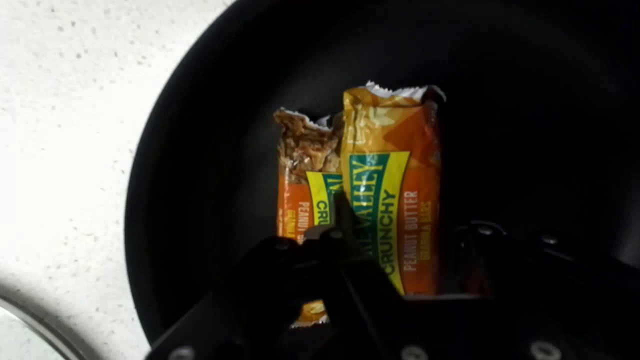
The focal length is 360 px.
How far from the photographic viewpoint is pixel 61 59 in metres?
0.20

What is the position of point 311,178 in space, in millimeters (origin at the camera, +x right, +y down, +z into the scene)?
(-6, 1, 181)

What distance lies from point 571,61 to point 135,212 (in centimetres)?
21.9

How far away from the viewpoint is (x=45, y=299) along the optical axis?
0.24 m

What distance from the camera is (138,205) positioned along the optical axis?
156 millimetres

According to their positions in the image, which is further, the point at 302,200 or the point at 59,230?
the point at 59,230

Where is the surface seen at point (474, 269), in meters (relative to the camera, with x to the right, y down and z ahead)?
(0.046, 0.028, 0.110)

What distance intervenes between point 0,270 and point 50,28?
15.7 centimetres

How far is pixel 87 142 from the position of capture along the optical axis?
211 millimetres

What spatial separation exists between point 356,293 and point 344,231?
40mm

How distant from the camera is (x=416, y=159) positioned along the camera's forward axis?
0.481ft

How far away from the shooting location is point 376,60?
0.19 m

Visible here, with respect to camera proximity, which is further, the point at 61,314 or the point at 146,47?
the point at 61,314

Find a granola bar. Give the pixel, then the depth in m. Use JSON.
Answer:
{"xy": [392, 199], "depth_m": 0.149}

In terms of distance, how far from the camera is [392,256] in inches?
5.99

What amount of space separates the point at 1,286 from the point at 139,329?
92mm

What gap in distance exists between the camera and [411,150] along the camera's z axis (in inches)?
5.75

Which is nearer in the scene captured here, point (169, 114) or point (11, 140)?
point (169, 114)
